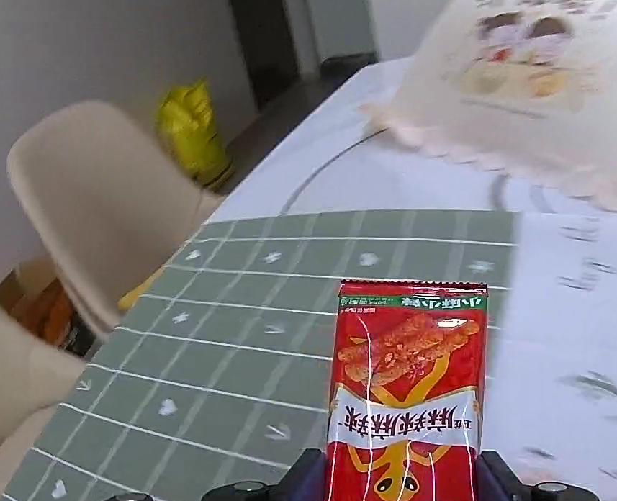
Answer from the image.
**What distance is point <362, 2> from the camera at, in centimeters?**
372.4

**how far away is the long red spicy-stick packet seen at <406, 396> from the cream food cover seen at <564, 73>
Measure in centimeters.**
51.4

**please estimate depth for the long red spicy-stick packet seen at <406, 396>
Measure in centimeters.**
13.2

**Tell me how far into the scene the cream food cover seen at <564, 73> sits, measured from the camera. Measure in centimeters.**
51.6

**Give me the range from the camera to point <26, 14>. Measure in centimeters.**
176.7

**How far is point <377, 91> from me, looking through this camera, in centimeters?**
91.6

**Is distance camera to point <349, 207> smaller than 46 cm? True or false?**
False.

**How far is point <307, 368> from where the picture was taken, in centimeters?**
38.0

